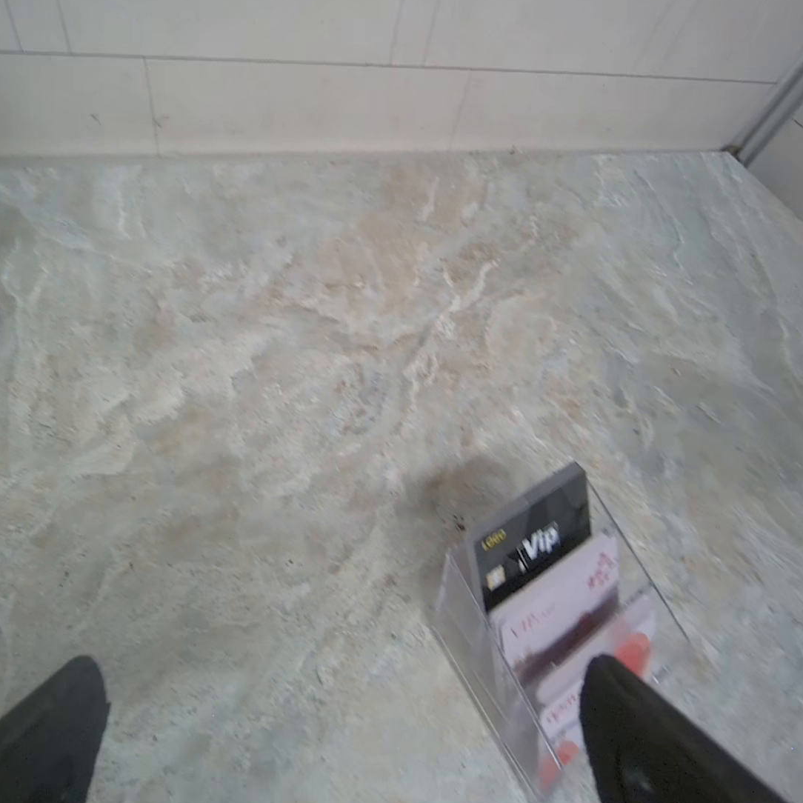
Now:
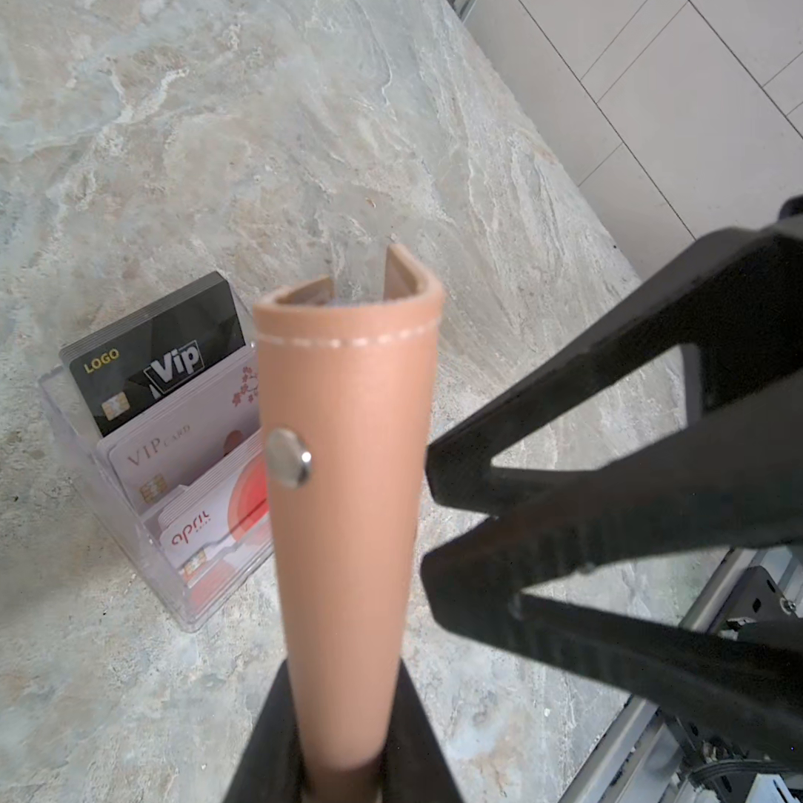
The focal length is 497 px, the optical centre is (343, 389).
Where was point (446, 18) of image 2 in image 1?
[734, 174]
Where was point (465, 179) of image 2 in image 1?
[777, 340]
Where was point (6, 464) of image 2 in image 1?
[385, 603]
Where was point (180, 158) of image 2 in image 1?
[498, 338]
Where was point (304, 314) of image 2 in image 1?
moved
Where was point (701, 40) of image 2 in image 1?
out of view
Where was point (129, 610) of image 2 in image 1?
[482, 768]
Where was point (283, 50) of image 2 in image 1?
[574, 230]
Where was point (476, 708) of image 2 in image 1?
out of view
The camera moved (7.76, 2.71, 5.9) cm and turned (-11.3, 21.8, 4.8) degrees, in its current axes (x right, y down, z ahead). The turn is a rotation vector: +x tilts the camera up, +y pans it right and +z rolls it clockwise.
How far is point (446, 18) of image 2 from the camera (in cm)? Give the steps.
Same point in image 1: (734, 174)
Lens distortion: small, but non-square pixels can throw off triangulation
Depth ~ 65.0 cm
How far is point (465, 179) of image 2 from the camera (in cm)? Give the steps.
Same point in image 1: (777, 340)
Lens distortion: small, but non-square pixels can throw off triangulation
Depth ~ 50.9 cm
